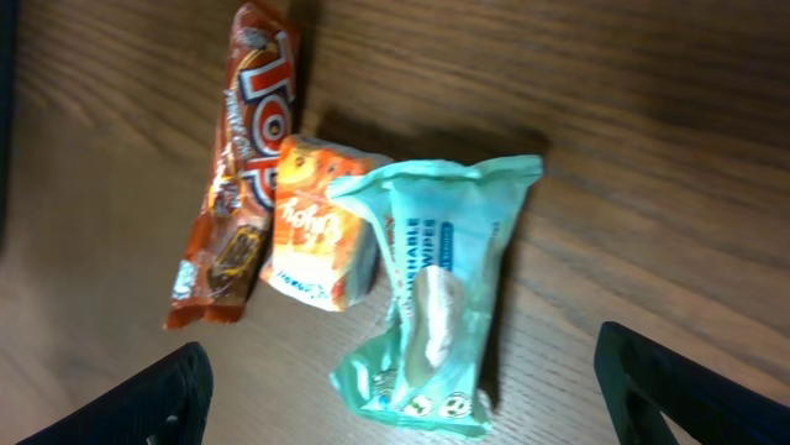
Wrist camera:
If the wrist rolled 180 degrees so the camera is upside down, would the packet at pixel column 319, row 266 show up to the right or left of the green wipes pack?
Right.
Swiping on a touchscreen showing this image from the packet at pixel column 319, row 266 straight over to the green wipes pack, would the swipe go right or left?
Right.
